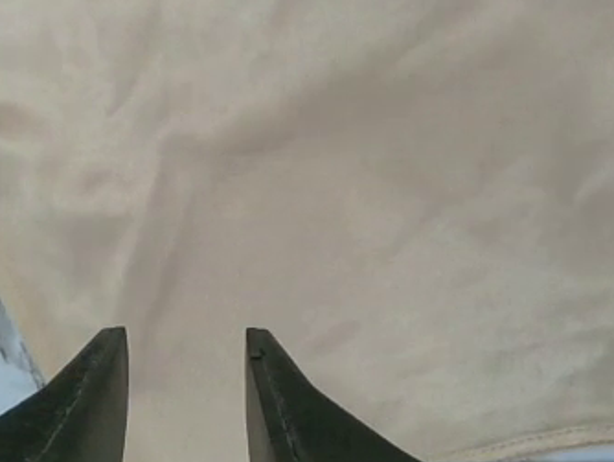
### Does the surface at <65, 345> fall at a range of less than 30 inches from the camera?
Yep.

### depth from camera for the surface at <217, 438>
It's roughly 10.9 inches from the lens.

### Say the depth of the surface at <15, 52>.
9.6 inches, roughly.

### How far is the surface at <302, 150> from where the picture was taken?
I'd estimate 9.3 inches.

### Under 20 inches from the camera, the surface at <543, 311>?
Yep.

